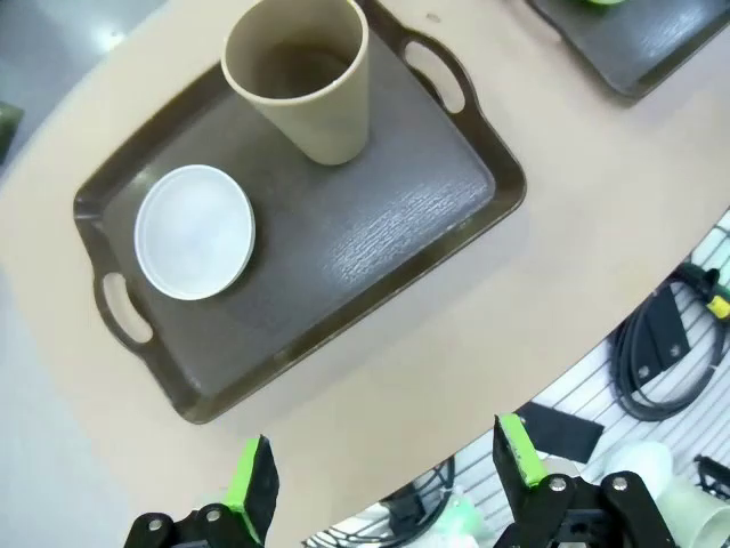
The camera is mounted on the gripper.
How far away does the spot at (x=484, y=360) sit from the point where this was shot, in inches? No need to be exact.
15 in
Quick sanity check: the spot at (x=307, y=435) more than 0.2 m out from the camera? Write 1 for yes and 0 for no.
1
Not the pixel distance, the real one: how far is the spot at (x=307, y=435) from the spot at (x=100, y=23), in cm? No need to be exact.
52 cm
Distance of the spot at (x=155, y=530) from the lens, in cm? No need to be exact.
8 cm
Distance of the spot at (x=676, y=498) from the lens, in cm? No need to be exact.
39 cm
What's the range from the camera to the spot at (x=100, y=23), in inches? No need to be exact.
14 in
